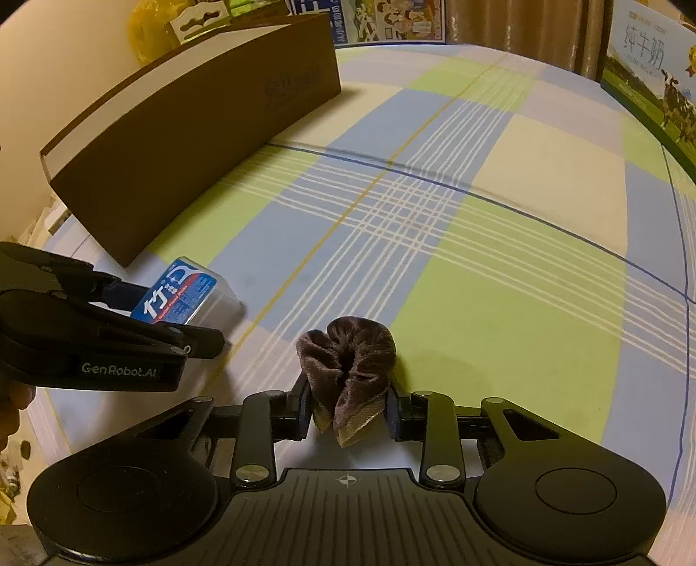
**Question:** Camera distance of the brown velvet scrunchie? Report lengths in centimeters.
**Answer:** 12.6cm

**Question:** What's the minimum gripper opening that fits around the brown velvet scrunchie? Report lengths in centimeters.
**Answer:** 3.2cm

